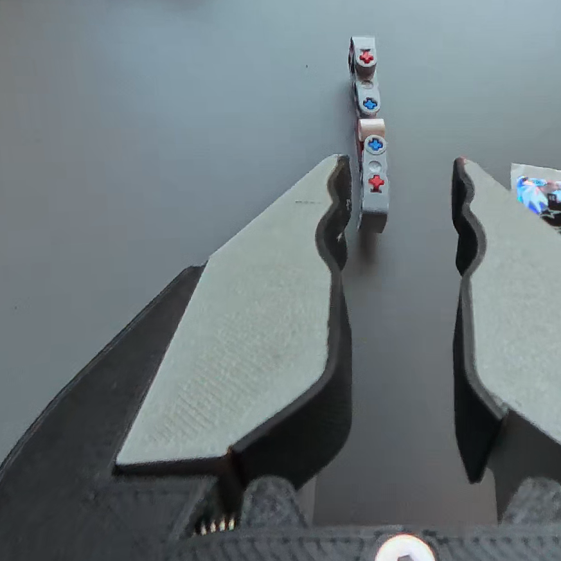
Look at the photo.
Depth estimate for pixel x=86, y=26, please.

roughly 0.198m

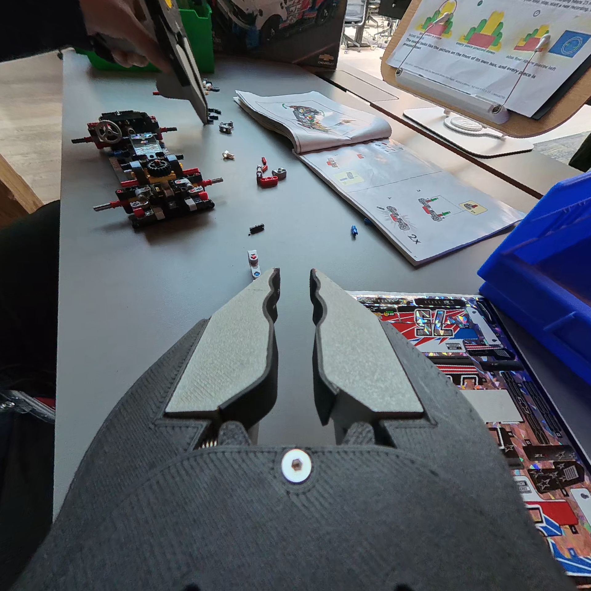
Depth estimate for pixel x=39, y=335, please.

roughly 0.302m

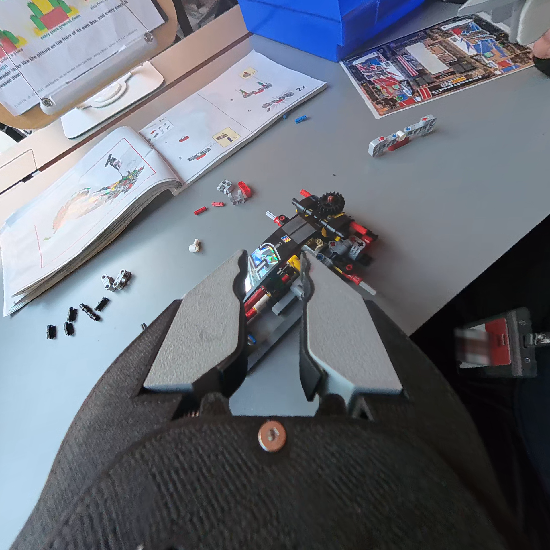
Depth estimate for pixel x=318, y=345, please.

roughly 0.075m

